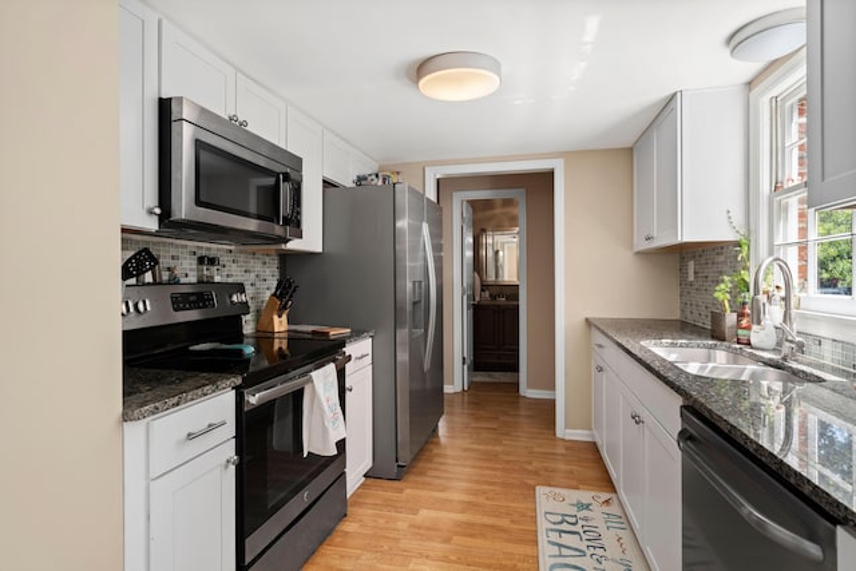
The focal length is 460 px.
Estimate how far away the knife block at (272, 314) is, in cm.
258.6
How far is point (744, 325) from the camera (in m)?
2.239
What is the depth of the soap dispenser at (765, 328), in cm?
204.2
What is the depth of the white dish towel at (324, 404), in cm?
197.5
